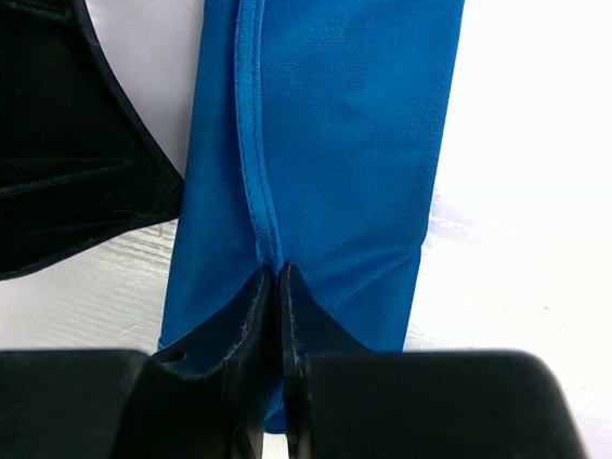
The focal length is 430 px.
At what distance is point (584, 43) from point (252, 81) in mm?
129

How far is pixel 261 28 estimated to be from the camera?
15.4cm

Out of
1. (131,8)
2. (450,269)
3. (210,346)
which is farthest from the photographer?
(450,269)

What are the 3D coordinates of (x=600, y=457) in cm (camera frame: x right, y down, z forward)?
(13.4, 10.4, 20.0)

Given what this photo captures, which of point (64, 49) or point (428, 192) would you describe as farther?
point (428, 192)

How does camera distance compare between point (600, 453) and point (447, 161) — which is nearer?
point (447, 161)

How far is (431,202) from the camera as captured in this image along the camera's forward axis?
175 millimetres

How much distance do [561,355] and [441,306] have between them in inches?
2.33

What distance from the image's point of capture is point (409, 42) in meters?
0.161

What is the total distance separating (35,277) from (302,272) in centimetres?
11.2

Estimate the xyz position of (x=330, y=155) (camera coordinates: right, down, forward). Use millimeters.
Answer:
(10, -29, 166)

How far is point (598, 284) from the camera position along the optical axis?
18.5 centimetres

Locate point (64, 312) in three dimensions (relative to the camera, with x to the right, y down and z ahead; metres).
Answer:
(-0.102, 0.035, 0.178)

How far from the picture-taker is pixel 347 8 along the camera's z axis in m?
0.157

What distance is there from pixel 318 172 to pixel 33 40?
102mm

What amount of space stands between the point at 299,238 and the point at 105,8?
11.4 centimetres

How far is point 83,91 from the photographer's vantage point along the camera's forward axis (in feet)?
0.351

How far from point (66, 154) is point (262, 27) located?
85mm

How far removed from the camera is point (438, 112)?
16.7 centimetres

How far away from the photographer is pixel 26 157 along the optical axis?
0.104 m

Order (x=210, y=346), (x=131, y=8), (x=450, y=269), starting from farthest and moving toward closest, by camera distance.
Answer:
(x=450, y=269) > (x=131, y=8) > (x=210, y=346)

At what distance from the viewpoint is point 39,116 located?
3.98 inches
